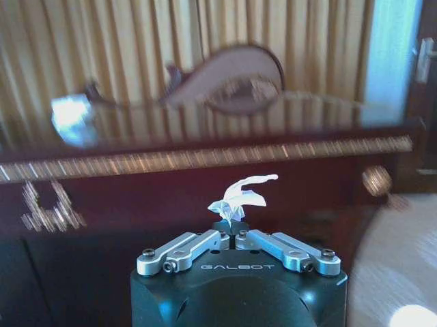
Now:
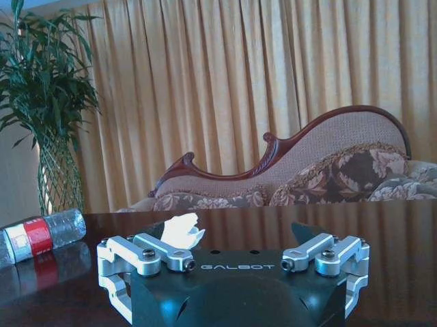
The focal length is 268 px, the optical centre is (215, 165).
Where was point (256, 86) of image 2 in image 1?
[160, 15]
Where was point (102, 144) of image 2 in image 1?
out of view
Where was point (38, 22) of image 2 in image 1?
out of view
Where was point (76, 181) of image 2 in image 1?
out of view
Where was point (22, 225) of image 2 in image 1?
out of view
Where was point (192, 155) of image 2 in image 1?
[96, 81]
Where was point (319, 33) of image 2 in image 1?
out of view
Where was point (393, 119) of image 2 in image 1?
[273, 57]
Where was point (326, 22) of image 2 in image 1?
out of view
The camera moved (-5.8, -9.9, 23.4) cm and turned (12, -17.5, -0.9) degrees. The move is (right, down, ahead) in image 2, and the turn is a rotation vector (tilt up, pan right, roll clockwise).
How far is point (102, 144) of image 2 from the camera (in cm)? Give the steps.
Same point in image 1: out of view, so can't triangulate
Depth by eye ≈ 260.8 cm
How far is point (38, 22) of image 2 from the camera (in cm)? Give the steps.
Same point in image 1: out of view, so can't triangulate
Depth by eye ≈ 201.8 cm
